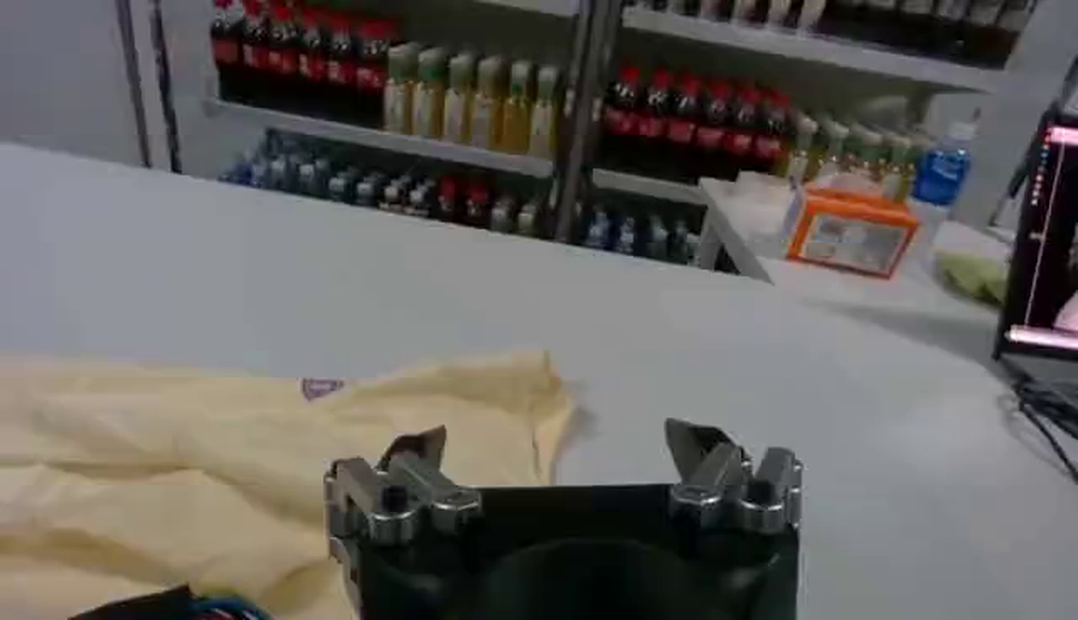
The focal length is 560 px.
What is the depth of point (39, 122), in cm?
206.7
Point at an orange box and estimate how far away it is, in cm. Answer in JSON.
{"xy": [848, 231], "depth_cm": 74.2}
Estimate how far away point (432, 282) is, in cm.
52.8
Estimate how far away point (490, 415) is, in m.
0.371
